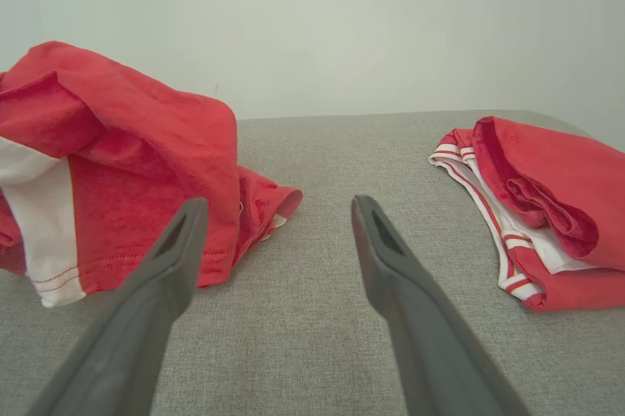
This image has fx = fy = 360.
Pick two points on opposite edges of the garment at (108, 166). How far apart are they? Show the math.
True size ~ 14.0 cm
Opposite edges: (6, 269), (183, 93)
Size in pixels = sqrt((183 - 6)**2 + (269 - 93)**2) = 250 px
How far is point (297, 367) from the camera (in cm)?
18.6
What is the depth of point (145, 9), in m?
0.544
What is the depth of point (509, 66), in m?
0.570
